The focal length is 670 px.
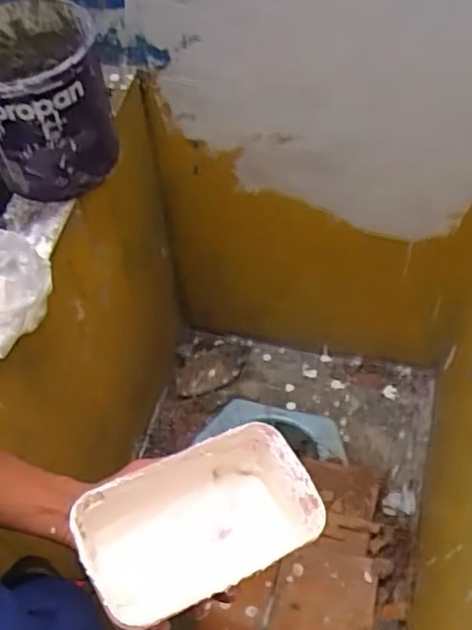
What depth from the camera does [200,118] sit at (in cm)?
112.4

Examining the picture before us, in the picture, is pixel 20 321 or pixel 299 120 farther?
pixel 299 120

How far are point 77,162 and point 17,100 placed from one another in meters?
0.116

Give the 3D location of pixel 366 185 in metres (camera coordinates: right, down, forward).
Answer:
(0.220, -0.216, 1.168)

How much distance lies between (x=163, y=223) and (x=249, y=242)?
0.579 feet

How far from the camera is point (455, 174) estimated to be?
1.103 m

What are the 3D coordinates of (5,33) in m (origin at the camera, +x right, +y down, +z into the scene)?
(-0.300, -0.362, 0.893)

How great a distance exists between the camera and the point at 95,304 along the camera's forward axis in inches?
41.19

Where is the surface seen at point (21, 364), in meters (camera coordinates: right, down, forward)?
(-0.275, 0.064, 0.842)

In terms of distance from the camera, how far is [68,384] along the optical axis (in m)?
0.960

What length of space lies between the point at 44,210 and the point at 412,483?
98.5cm

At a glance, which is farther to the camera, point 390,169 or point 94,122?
point 390,169

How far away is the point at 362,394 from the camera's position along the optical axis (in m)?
1.551

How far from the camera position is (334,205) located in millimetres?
1224

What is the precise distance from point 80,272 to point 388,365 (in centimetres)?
86.7

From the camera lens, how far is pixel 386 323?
1445 mm

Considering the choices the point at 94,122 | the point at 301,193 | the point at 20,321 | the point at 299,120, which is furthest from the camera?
the point at 301,193

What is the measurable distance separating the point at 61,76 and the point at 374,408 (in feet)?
3.438

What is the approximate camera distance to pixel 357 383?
1568 mm

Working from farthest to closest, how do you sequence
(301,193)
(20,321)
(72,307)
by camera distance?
(301,193)
(72,307)
(20,321)

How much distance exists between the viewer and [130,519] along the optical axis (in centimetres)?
53.1

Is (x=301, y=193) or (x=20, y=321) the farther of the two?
(x=301, y=193)

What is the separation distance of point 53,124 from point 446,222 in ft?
2.256
